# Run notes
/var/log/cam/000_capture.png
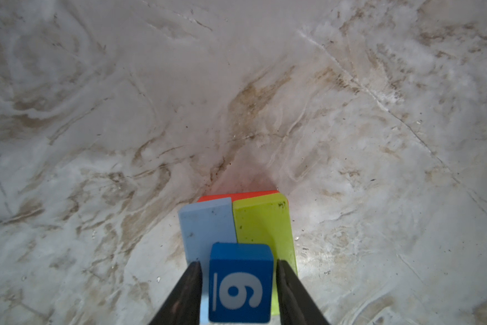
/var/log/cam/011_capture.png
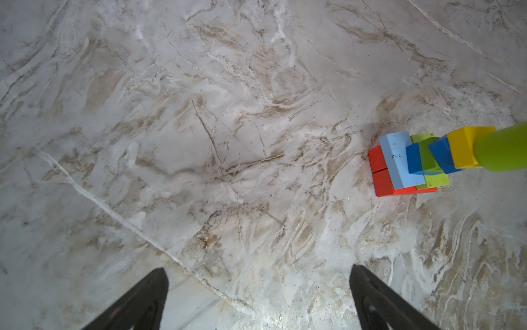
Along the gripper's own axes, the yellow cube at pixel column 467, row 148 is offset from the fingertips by 17 centimetres right, 4 centimetres up and 8 centimetres forward.
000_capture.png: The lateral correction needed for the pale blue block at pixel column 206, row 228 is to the left.
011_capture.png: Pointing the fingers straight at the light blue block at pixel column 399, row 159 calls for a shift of 16 centimetres right and 1 centimetre up.
